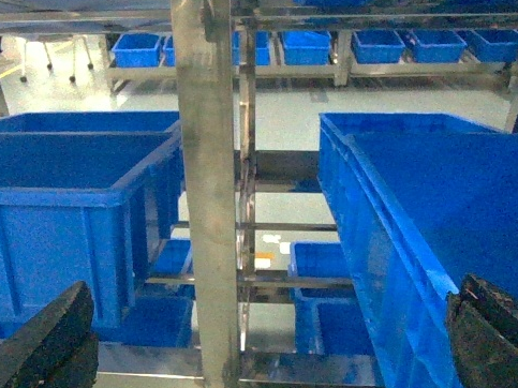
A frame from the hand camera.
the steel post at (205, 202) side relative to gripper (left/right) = Left
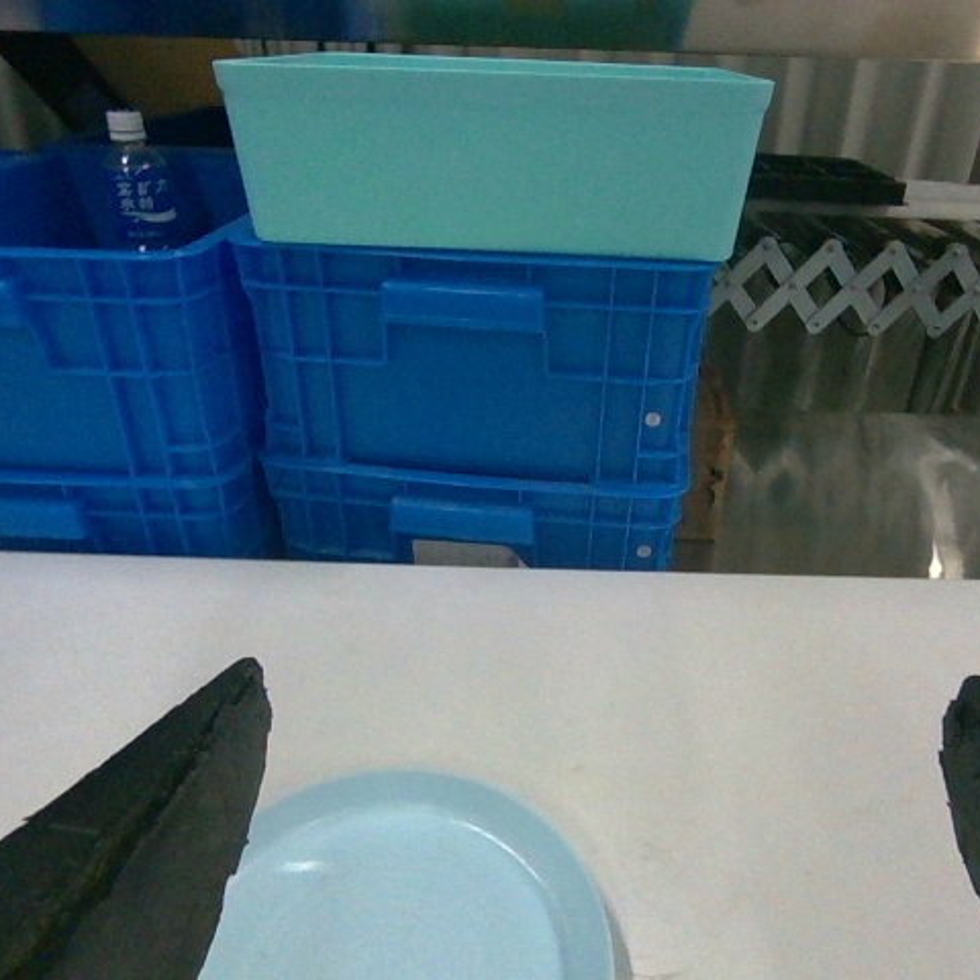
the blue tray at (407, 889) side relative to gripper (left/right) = Left
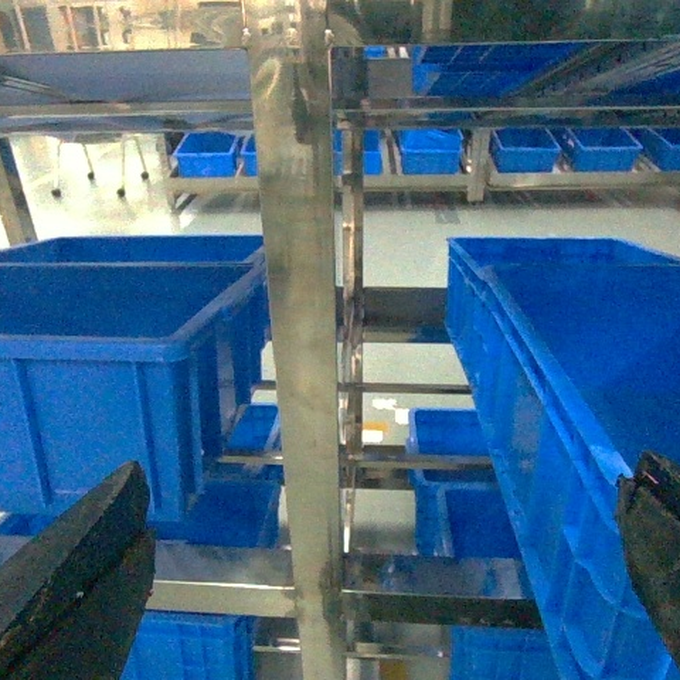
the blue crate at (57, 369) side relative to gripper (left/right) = Left
